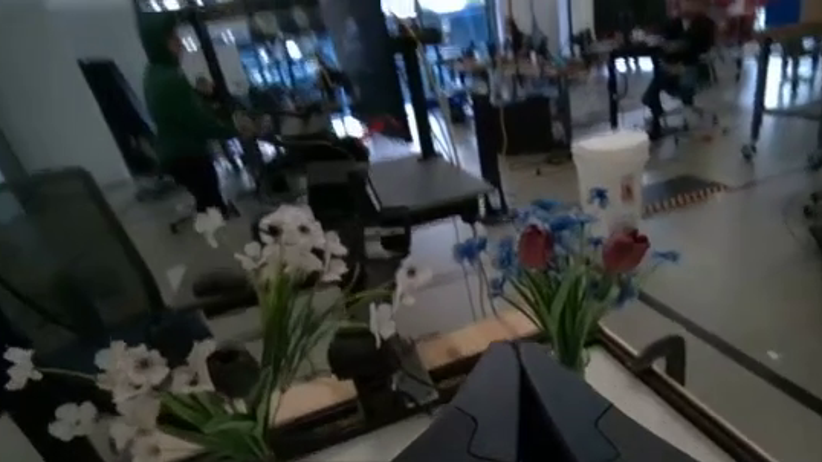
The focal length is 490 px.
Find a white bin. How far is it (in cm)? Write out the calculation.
Position in the image: (610, 153)
Endpoints: (579, 187), (642, 177)
Size in pixels = √((642 - 579)² + (187 - 177)²) = 64 px
Actual size ≈ 39.9 cm
Distance from the camera = focal length × actual size / size in pixels = 490 × 39.9 / 64 = 305.5 cm
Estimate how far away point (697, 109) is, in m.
5.25
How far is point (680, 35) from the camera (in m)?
4.81
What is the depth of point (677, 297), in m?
2.54
